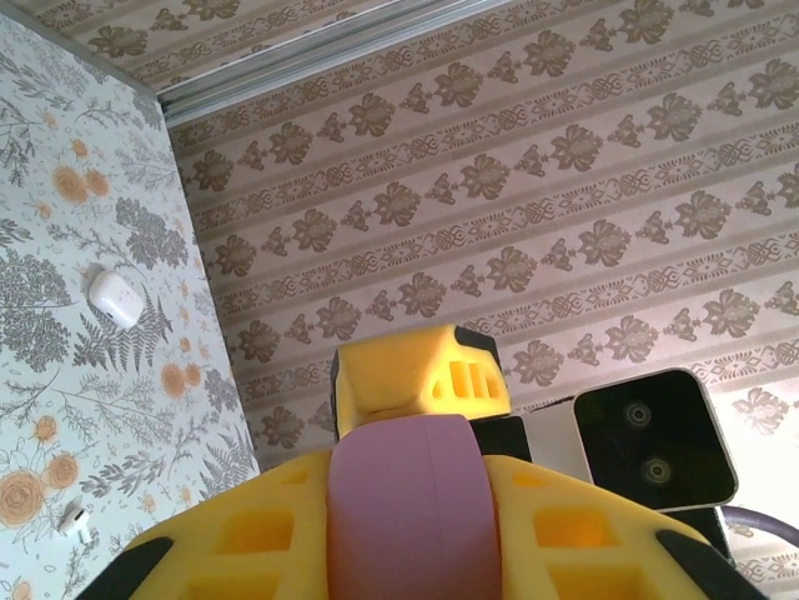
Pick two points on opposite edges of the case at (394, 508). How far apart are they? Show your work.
Physical size: about 2.3 cm
Opposite edges: (328, 508), (493, 508)
Size in the image = 493 - 328 = 165 px
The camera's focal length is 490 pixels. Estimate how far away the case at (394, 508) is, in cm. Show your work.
Depth = focal length * physical size / size in the image = 490 * 2.3 / 165 = 6.8 cm
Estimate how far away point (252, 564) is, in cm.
5.8
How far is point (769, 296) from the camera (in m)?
0.659
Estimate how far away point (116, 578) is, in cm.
5.5
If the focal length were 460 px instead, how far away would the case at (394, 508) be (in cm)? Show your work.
Depth = focal length * physical size / size in the image = 460 * 2.3 / 165 = 6.4 cm
